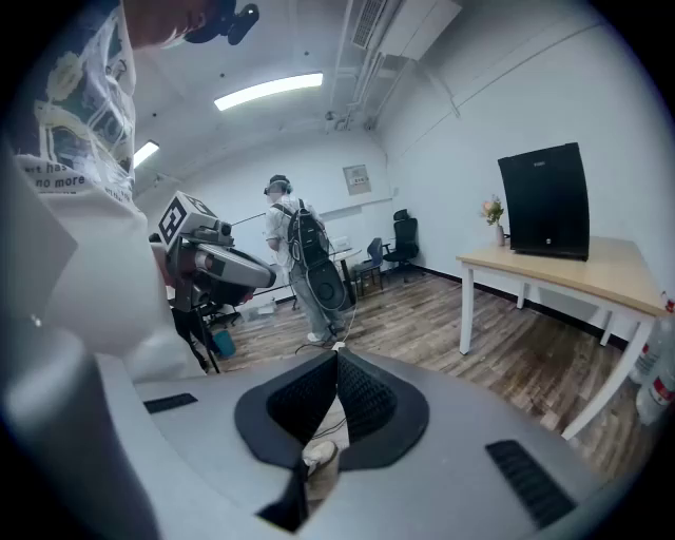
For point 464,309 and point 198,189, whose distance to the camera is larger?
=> point 198,189
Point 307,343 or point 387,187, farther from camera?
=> point 387,187
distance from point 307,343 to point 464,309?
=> about 4.9 ft
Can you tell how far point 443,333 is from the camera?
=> about 4.1 ft
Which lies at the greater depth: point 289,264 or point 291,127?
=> point 291,127
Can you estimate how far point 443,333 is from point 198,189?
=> about 14.2 ft
